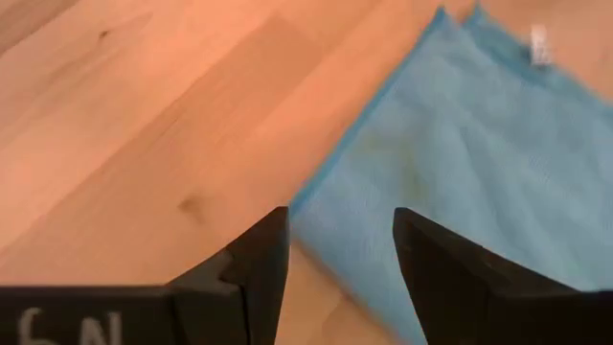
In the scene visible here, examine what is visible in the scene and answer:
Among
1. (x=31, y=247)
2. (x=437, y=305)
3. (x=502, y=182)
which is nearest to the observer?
(x=437, y=305)

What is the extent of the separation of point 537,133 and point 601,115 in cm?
5.1

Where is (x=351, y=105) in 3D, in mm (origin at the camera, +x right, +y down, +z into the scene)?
(30, -41, 194)

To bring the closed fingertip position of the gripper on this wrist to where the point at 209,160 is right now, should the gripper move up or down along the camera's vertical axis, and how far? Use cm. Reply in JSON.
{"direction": "up", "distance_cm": 2.5}

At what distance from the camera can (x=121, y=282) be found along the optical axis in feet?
0.51

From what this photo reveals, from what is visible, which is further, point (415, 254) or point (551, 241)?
point (551, 241)

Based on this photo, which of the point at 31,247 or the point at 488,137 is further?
the point at 488,137

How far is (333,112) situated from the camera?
0.629ft

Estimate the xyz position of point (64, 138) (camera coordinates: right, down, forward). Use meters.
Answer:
(-0.134, -0.019, 0.173)

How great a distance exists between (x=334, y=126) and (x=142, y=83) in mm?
119

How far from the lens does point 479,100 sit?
203 millimetres

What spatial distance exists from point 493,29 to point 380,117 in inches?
4.58

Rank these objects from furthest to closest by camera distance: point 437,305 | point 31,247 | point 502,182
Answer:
point 502,182, point 31,247, point 437,305

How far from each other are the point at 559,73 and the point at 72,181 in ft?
1.04

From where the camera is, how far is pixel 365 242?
0.559 ft

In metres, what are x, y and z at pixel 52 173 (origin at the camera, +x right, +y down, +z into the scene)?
(-0.136, 0.001, 0.168)

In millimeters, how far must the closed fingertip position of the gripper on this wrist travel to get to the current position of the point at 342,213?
66

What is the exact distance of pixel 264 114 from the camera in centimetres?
18.8

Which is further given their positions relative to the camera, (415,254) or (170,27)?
(170,27)

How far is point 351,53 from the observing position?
20.6 centimetres

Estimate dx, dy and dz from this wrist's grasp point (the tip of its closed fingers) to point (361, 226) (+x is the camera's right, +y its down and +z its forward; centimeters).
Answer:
(2.2, 1.1, 6.4)

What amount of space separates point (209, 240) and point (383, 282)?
0.10 metres

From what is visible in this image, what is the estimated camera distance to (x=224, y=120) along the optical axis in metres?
0.18

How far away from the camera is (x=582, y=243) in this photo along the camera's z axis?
18.0 centimetres

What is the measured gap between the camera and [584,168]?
0.639 ft

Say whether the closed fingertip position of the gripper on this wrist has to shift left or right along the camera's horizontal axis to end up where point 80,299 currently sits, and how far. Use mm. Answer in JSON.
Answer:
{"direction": "left", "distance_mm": 36}

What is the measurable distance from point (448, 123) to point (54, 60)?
0.25 meters
